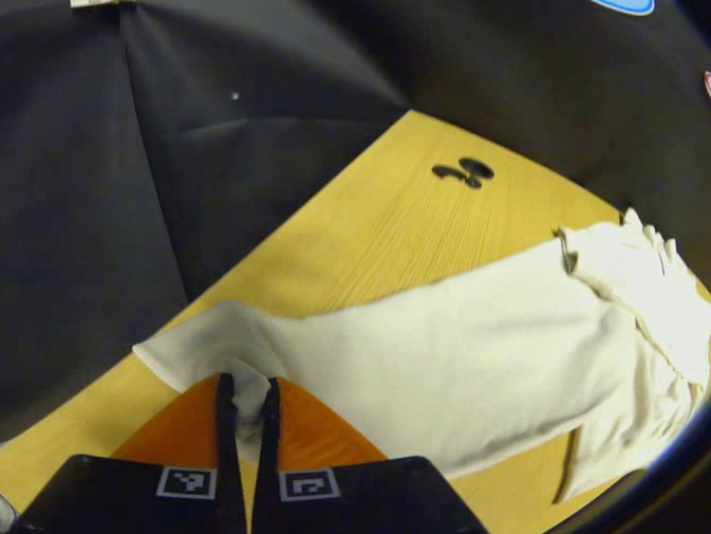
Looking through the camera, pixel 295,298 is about 254mm away.
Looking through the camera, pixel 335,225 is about 322mm away.
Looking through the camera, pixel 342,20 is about 401mm away.
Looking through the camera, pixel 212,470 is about 69mm away.
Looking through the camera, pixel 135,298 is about 567mm away.
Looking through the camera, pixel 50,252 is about 374mm away.
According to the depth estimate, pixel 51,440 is 125mm from the camera.
